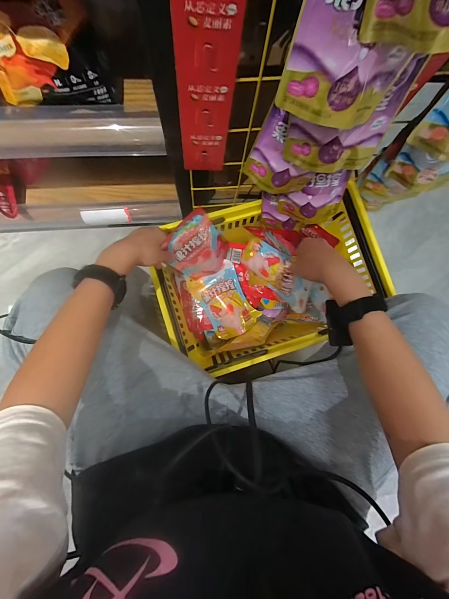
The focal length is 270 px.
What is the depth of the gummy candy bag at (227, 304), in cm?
62.1
